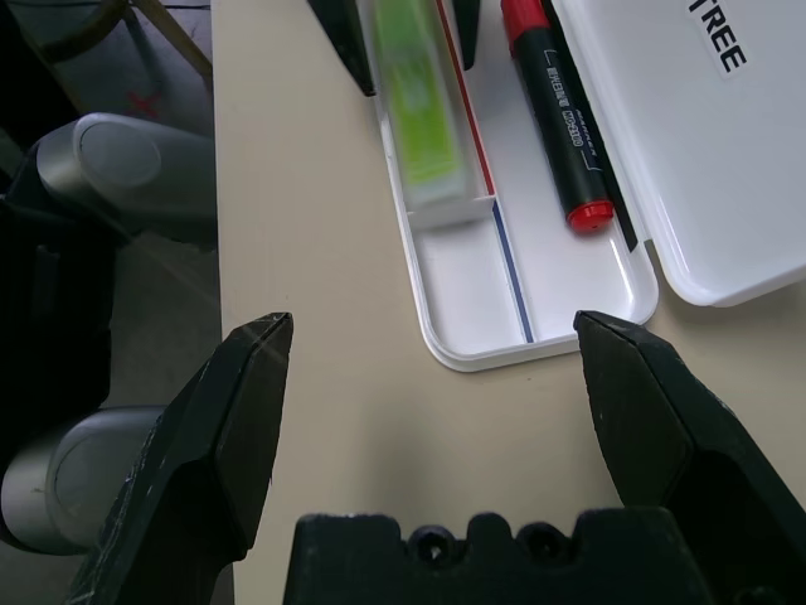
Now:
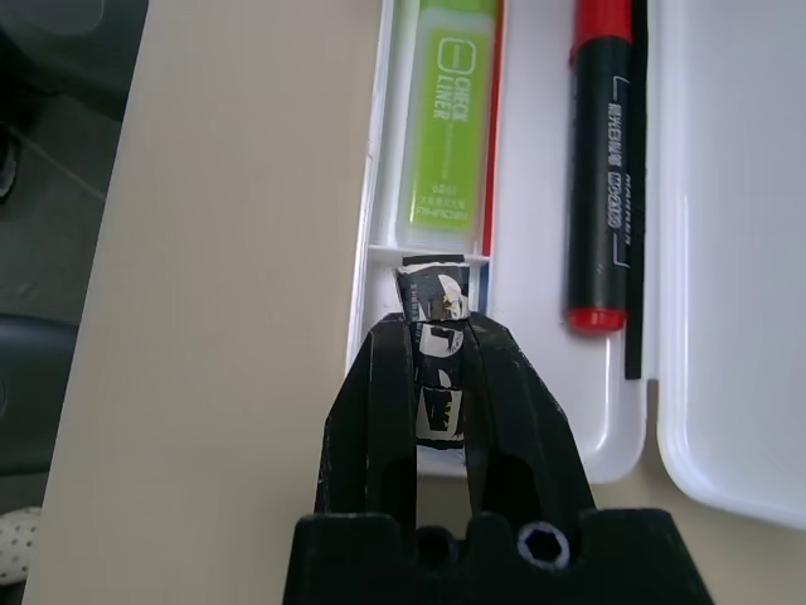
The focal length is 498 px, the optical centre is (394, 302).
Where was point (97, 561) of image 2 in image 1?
[276, 494]
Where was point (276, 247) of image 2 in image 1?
[343, 240]
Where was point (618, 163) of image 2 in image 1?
[567, 103]
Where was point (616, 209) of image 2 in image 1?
[576, 134]
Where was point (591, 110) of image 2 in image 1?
[536, 78]
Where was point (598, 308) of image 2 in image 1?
[588, 203]
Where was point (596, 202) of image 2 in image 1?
[560, 134]
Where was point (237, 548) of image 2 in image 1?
[375, 459]
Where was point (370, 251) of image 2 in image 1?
[409, 217]
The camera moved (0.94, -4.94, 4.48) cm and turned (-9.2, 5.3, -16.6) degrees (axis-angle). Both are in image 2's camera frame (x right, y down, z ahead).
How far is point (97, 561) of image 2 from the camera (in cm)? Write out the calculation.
Same point in image 1: (276, 494)
Lens distortion: small
Corrected for the turn = (276, 494) rotated by (9.2, -5.3, 16.6) degrees = (194, 365)
Parallax in y = 365 - 561 = -196 px
Pixels from centre = 365 - 302 = 63 px
Depth = (focal length × move down - pixels from centre × move ahead) / parallax = (498 × (-4.94) - 63 × 4.48) / (-196) = (-2460.12 - 282.24) / (-196) = -2742.36 / (-196) = 14.0 cm
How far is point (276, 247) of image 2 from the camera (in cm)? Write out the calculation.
Same point in image 1: (343, 240)
Lens distortion: small
Corrected for the turn = (343, 240) rotated by (9.2, -5.3, 16.6) degrees = (327, 137)
Parallax in y = 137 - 247 = -110 px
Pixels from centre = 137 - 302 = -165 px
Depth = (focal length × move down - pixels from centre × move ahead) / parallax = (498 × (-4.94) - (-165) × 4.48) / (-110) = (-2460.12 - (-739.2)) / (-110) = -1720.92 / (-110) = 15.6 cm
